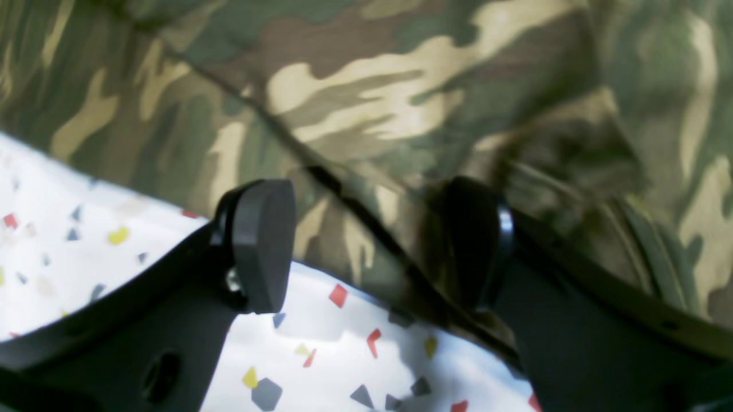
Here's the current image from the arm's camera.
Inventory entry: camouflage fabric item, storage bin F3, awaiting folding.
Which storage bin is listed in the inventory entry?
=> Bin F3
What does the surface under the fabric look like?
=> It is a white surface scattered with small colored specks.
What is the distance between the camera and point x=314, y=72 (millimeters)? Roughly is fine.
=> about 136mm
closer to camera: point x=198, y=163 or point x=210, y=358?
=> point x=210, y=358
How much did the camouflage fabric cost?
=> Can't tell from the photo
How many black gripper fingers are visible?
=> Two
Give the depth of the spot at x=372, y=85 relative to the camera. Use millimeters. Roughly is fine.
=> about 134mm
